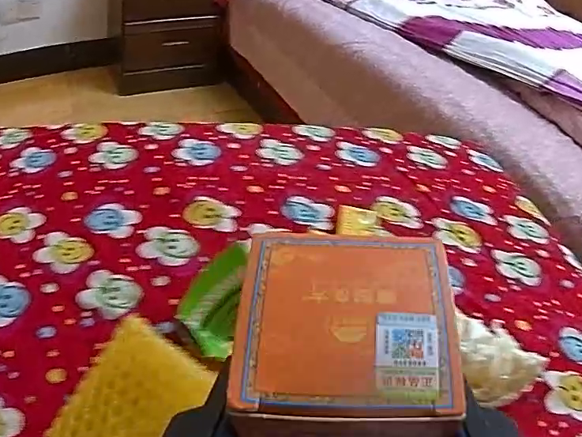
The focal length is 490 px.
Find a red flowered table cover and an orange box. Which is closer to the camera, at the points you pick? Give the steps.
Red flowered table cover: at (9, 265), depth: about 26.0 cm
Orange box: at (347, 369), depth: about 8.7 cm
Comparison: 8.7 < 26.0
Closer to the camera: orange box
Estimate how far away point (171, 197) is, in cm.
34.5
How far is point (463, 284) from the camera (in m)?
0.339
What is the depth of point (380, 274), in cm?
10.1
